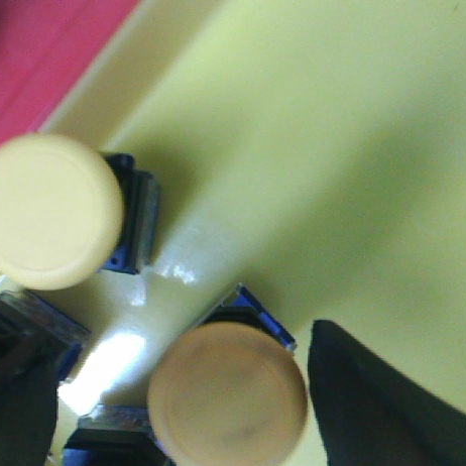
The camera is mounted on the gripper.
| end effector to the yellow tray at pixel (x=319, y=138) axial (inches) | 3 |
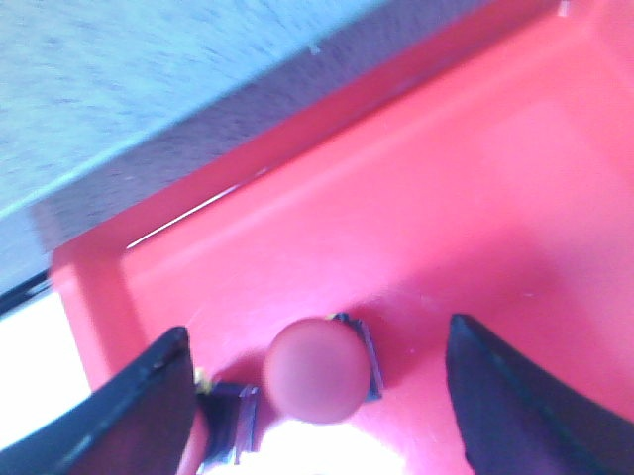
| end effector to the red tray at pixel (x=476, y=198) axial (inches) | 5 |
